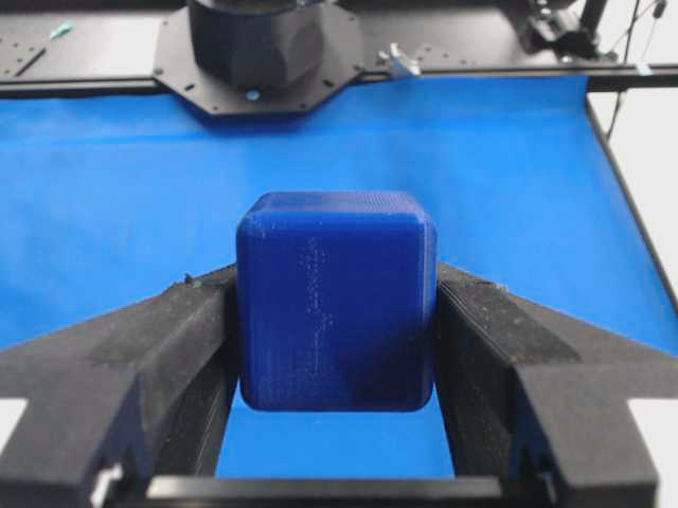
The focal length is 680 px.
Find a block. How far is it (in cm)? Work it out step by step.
Pixel: (338, 298)
Edges: (237, 301), (434, 301)
Span in pixels = 434 - 237 = 197 px
Physical span: about 3.5 cm
Distance = focal length * physical span / span in pixels = 680 * 3.5 / 197 = 12.1 cm
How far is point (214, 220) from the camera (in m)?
0.556
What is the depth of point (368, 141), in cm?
61.6
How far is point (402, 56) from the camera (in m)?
0.638
